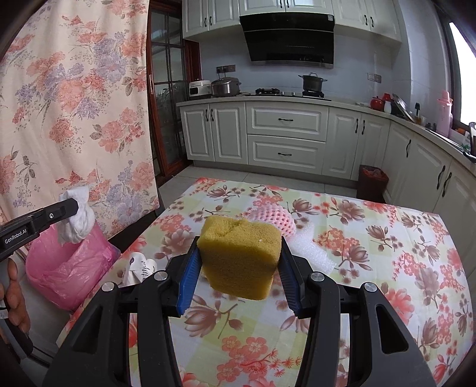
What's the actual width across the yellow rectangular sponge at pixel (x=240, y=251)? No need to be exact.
Around 0.04 m
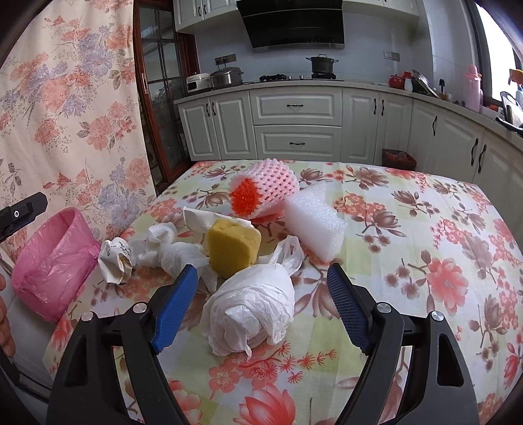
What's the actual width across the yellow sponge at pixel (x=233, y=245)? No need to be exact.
Around 0.05 m
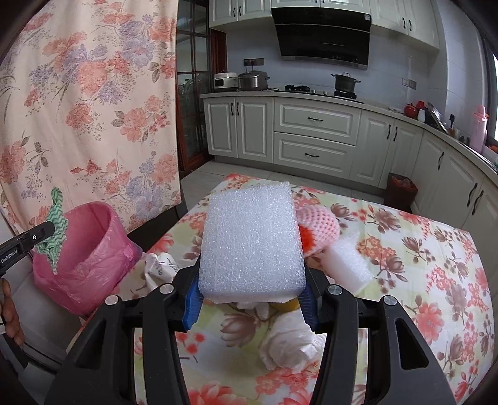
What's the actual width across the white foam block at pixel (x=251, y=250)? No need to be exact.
Around 0.05 m
